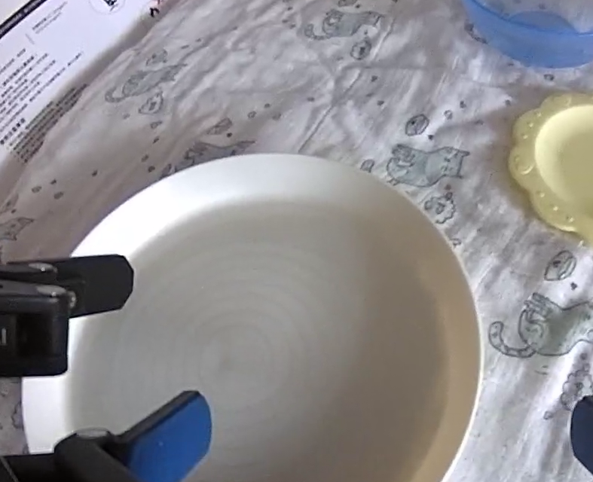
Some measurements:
Q: Need depth of point <502, 260> from the camera.
(A) 22 cm (B) 13 cm (C) 39 cm (D) 67 cm
A: (A)
Q: For point <23, 449> and point <439, 367>, whose distance to the camera is larger?
(A) point <23, 449> (B) point <439, 367>
A: (A)
Q: the depth at point <469, 99>?
(A) 28 cm (B) 13 cm
A: (A)
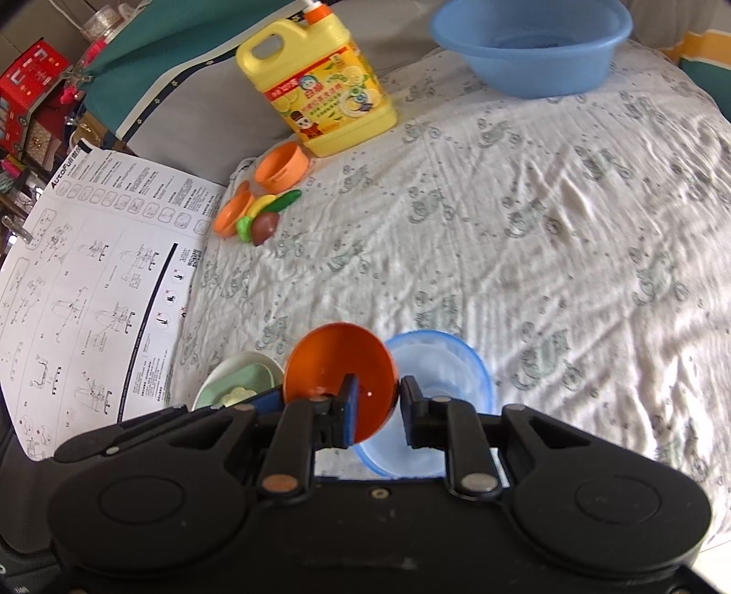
Q: Need depth of point <647, 379> from the camera.
(A) 8 cm (B) 12 cm (C) 18 cm (D) 5 cm
A: (C)
Q: For point <373, 313> and point <209, 34>, whose distance to the camera is larger?
(A) point <373, 313> (B) point <209, 34>
A: (B)
Q: the depth at point <424, 40>?
(A) 84 cm (B) 12 cm (C) 22 cm (D) 43 cm
A: (D)
